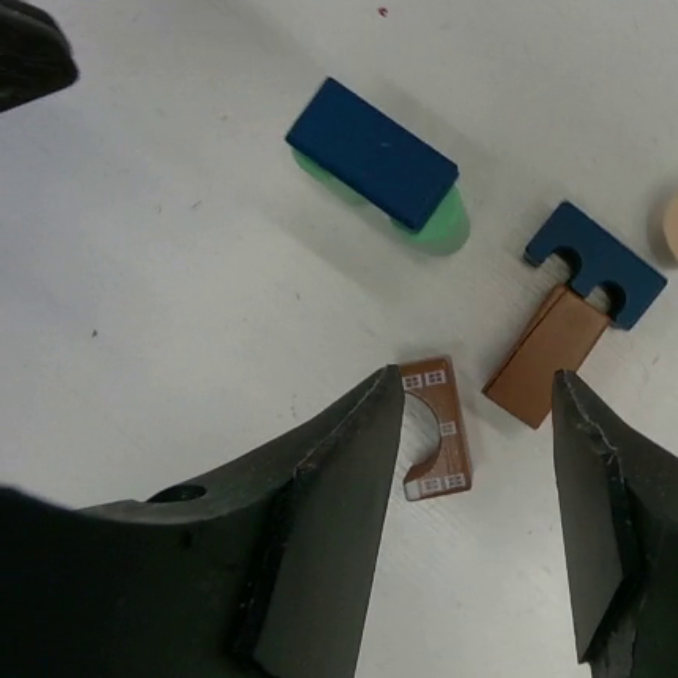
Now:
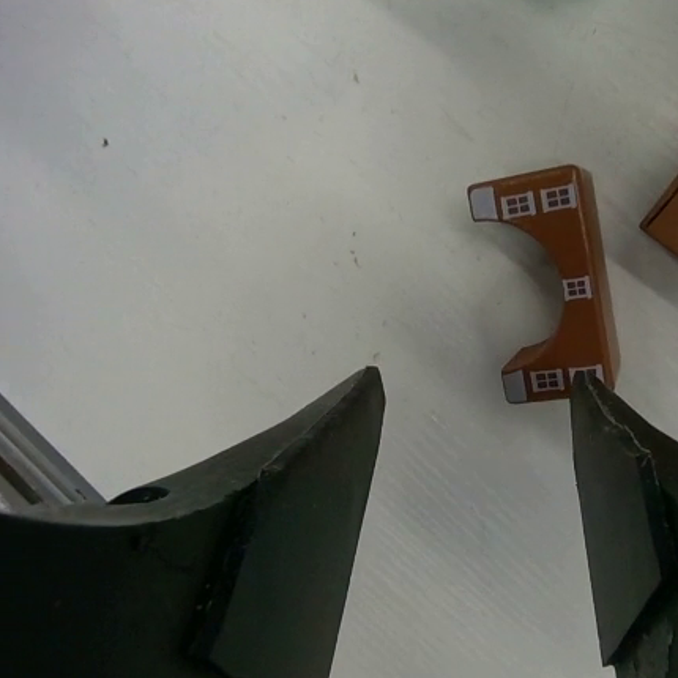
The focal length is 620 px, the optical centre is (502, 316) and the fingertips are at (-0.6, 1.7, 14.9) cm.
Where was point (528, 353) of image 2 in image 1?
[418, 468]
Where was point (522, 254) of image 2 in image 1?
[412, 410]
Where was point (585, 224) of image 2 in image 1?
[451, 392]
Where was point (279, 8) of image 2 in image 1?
[245, 250]
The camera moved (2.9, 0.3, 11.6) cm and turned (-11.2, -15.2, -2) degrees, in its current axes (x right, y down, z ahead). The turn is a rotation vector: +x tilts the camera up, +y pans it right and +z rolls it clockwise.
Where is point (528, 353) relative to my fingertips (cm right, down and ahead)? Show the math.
Match in image 1: (418, 468)
Lens distortion: small
Corrected for the turn = (418, 468) rotated by (11.2, 15.2, 2) degrees = (581, 343)
Shift in x = 581 − 528 = 53 px
Pixels from centre = 581 − 502 = 79 px
Depth = (focal length × move right − pixels from centre × move ahead) / shift = (620 × 2.9 − 79 × 11.6) / 53 = (1798 − 916.4) / 53 = 881.6 / 53 = 16.6 cm
Right of the camera = (x − centre x) × depth / focal length = (528 − 502) × 16.6 / 620 = 0.7 cm
Down from the camera = (y − centre y) × depth / focal length = (353 − 316) × 16.6 / 620 = 1.0 cm
From the fingertips = (right, down, depth) − fingertips = (0.7, 1.0, 16.6) − (-0.6, 1.7, 14.9) = (1.3, -0.7, 1.7) cm
Between the fingers? no
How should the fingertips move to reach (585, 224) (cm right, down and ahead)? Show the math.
Match in image 1: (451, 392)
Lens distortion: small
Corrected for the turn = (451, 392) rotated by (11.2, 15.2, 2) degrees = (617, 271)
Shift in y = 271 − 224 = 47 px
Pixels from centre = 271 − 316 = -45 px
Depth = (focal length × move down − pixels from centre × move ahead) / shift = (620 × 0.3 − (-45) × 11.6) / 47 = (186 − (-522)) / 47 = 708 / 47 = 15.1 cm
Right of the camera = (x − centre x) × depth / focal length = (585 − 502) × 15.1 / 620 = 2.0 cm
Down from the camera = (y − centre y) × depth / focal length = (224 − 316) × 15.1 / 620 = -2.2 cm
From the fingertips = (right, down, depth) − fingertips = (2.0, -2.2, 15.1) − (-0.6, 1.7, 14.9) = (2.6, -3.9, 0.2) cm
Between the fingers? no
